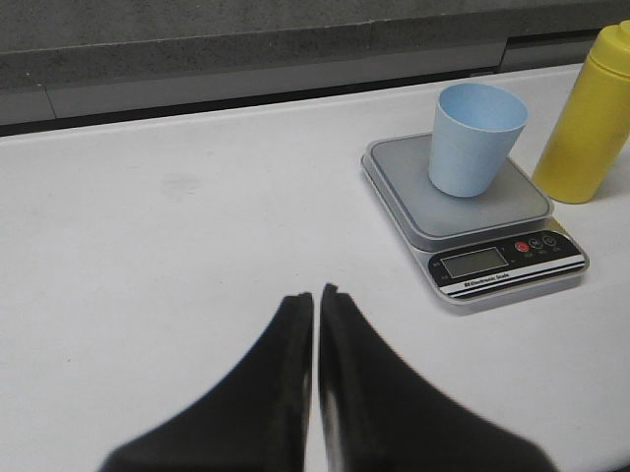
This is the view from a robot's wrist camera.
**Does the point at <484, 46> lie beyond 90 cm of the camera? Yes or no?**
no

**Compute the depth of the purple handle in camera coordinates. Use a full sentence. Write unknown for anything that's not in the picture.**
unknown

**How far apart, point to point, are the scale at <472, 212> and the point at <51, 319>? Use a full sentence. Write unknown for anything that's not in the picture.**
distance from the scale at <472, 212> to the point at <51, 319> is roughly 36.2 cm

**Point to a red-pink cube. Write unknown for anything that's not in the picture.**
unknown

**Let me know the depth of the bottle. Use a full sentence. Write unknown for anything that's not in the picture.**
The range from the camera to the bottle is 46.0 cm.

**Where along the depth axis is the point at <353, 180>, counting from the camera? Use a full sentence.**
The camera sees the point at <353, 180> at a depth of 51.9 cm.

